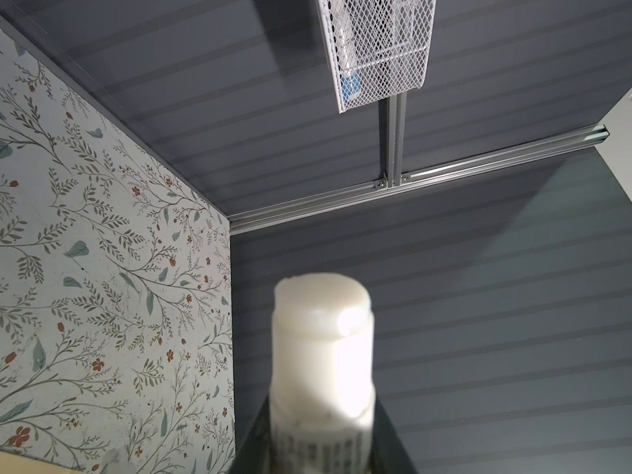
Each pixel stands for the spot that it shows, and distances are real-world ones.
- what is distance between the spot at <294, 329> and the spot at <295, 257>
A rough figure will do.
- 0.70 m
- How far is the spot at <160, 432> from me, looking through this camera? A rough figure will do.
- 0.43 m
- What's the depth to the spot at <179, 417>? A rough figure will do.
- 0.47 m
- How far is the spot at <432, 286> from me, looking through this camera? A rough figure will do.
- 0.66 m
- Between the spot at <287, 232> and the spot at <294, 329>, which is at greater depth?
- the spot at <287, 232>
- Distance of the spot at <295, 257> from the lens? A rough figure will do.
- 0.77 m
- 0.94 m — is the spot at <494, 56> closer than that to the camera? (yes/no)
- yes
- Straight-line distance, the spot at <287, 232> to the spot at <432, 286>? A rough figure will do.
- 0.39 m
